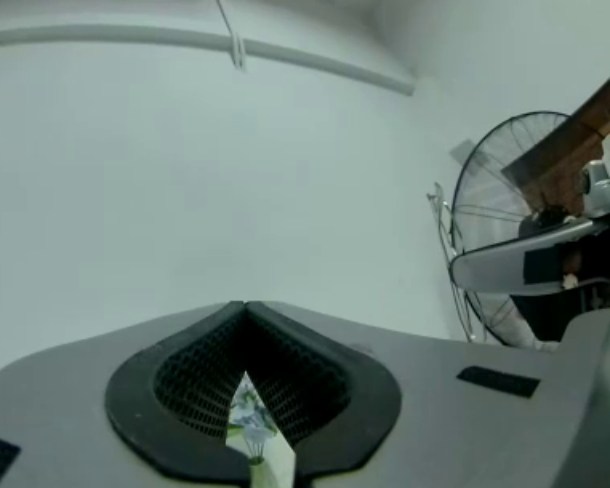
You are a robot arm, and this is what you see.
So how much further back is pixel (237,133) than pixel (167,160), then in millimeters?
=> Pixel (237,133) is farther by 137 mm.
So how much further back is pixel (383,264) than pixel (180,261), then in millimeters?
=> Pixel (383,264) is farther by 306 mm.
So how much further back is pixel (397,95) than pixel (16,141), then in millimeters?
=> Pixel (397,95) is farther by 1061 mm.
What's the depth to pixel (309,106) in millimeters?
=> Depth: 875 mm.
